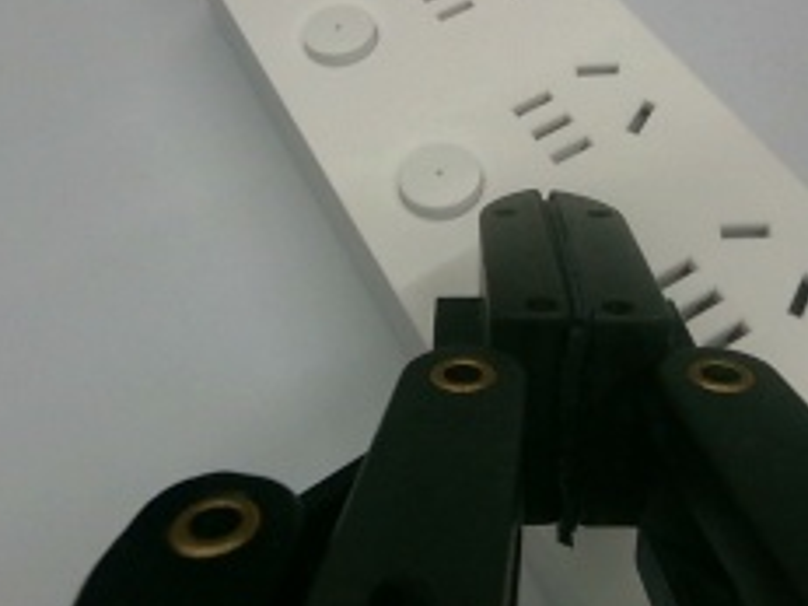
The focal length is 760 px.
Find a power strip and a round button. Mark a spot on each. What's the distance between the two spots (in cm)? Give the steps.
Power strip: pixel (466, 78), depth: about 14.6 cm
Round button: pixel (442, 176), depth: about 13.4 cm
Difference in the image plane: about 2.1 cm
Depth difference = 14.6 - 13.4 = 1.2 cm
Straight-line distance = sqrt(difference in the image plane^2 + depth difference^2) = sqrt(2.1^2 + 1.2^2) = 2.4 cm
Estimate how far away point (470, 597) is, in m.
0.051
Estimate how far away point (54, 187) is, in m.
0.181
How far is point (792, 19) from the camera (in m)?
0.189
